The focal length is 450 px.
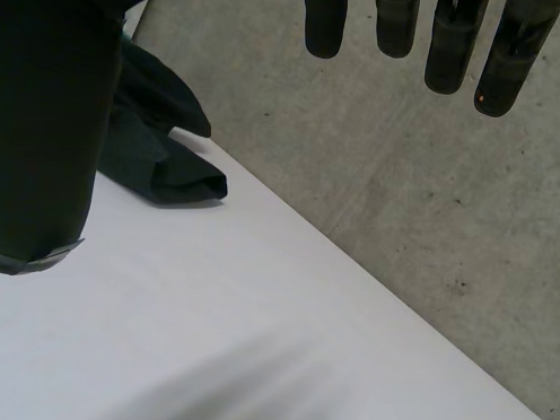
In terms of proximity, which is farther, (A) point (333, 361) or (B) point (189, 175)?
(B) point (189, 175)

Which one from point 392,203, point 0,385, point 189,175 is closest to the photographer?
point 0,385

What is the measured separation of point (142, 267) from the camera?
0.384 m

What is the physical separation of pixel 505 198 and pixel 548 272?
0.111 m

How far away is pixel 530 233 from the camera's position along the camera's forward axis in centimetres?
56.6

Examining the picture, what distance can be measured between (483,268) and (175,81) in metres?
0.508

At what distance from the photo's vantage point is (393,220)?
66.2 cm

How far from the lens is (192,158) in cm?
57.1

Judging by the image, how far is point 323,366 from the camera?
15.81 inches

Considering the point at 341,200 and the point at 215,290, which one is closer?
the point at 215,290

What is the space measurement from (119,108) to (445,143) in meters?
0.434

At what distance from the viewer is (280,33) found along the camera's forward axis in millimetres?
753

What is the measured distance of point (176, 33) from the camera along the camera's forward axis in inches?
34.37

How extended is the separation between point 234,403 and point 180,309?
3.58 inches

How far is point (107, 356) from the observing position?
0.288 meters

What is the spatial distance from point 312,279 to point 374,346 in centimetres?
11.0

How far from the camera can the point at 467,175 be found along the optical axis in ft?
1.984

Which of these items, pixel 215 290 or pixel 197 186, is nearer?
pixel 215 290

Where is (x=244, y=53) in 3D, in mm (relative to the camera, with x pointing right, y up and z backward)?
(-62, 276, -793)

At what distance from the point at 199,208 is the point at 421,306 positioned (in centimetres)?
35.3

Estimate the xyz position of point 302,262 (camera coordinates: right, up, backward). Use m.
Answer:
(0.029, -0.067, -0.571)

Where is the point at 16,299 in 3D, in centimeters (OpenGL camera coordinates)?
(-16.6, -5.7, -28.8)

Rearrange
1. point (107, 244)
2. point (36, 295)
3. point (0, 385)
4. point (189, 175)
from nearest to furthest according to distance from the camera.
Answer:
point (0, 385)
point (36, 295)
point (107, 244)
point (189, 175)
